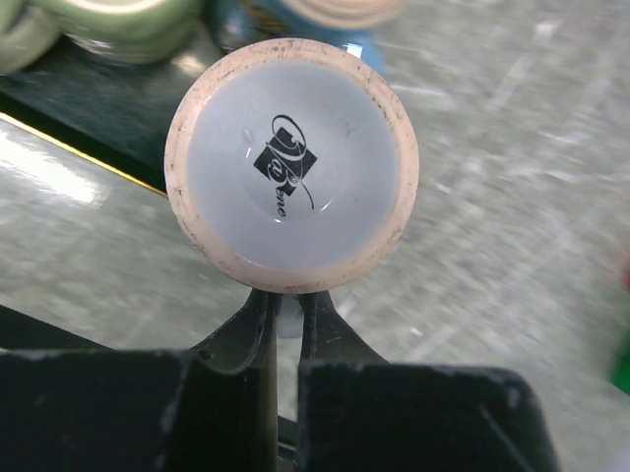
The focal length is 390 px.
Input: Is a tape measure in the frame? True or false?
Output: false
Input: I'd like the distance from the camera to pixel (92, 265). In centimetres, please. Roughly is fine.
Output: 26 cm
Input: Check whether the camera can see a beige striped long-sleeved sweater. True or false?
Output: false
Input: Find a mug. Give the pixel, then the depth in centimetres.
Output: (291, 162), 10 cm
